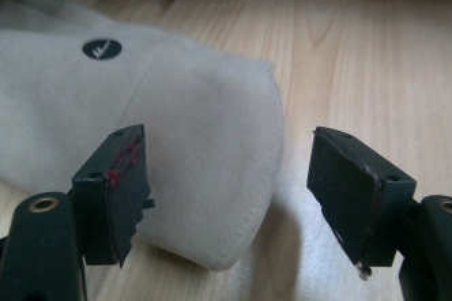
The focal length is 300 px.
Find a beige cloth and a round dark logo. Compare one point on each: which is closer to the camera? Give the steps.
Beige cloth: pixel (22, 102), depth: about 11.6 cm
Round dark logo: pixel (102, 49), depth: about 14.0 cm
Compare the depths: 11.6 < 14.0
Closer: beige cloth
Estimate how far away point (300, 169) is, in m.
0.119
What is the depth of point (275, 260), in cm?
10.3
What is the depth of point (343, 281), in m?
0.101
